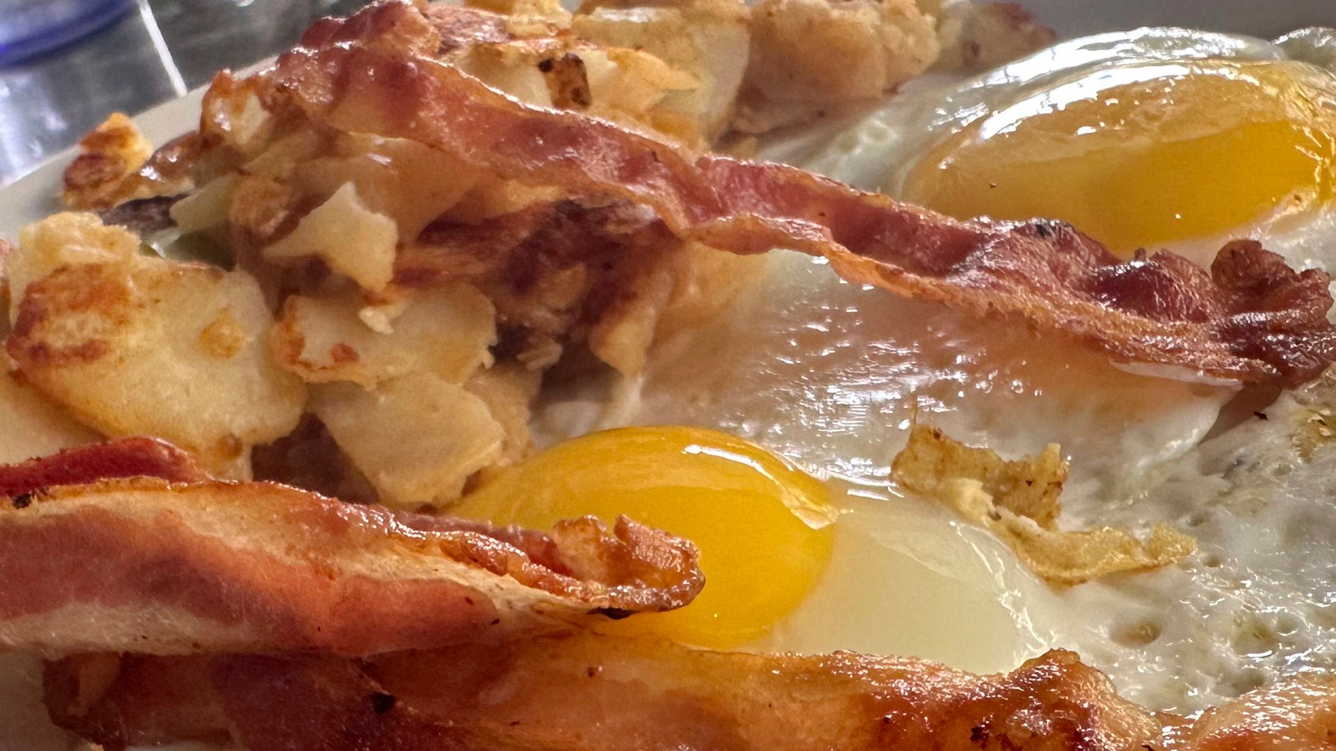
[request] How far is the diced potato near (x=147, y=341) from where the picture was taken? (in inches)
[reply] about 9.0 in
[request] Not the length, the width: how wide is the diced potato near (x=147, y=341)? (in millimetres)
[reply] about 24 mm
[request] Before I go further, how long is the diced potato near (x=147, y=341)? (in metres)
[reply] about 0.041 m
